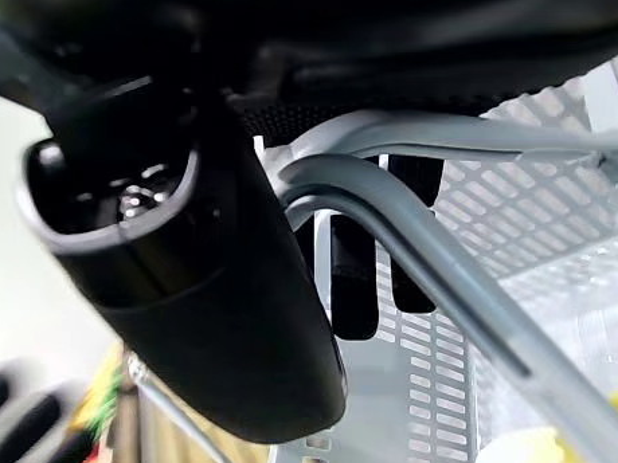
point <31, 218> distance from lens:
0.059 metres
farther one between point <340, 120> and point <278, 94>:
Point <340, 120>
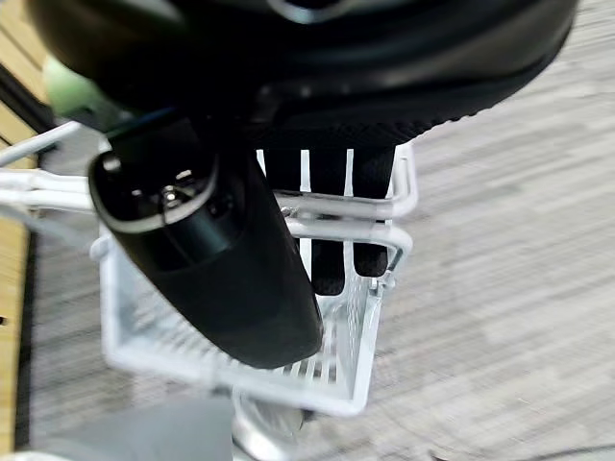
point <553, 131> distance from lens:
0.788 metres
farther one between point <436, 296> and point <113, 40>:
Point <436, 296>
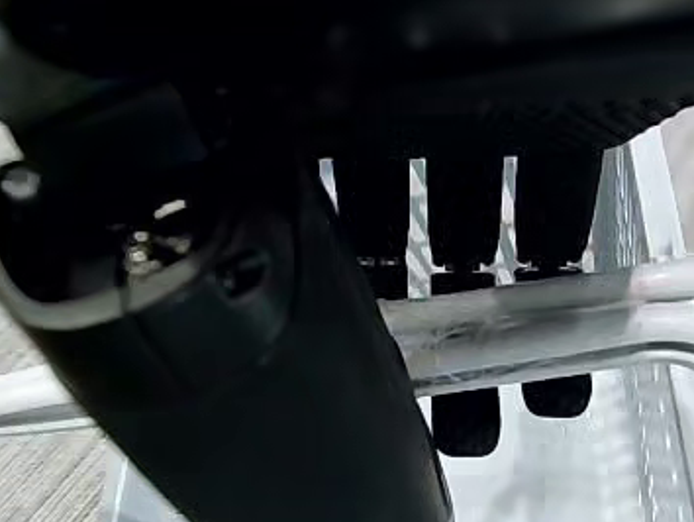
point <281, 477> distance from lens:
0.070 metres
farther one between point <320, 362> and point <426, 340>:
Point <426, 340>
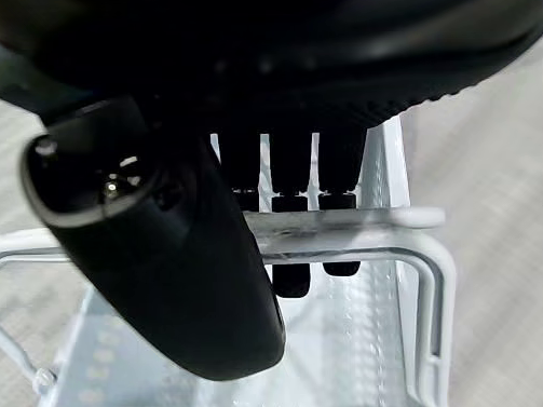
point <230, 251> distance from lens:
0.069 metres
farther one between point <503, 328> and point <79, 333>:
Point <503, 328>
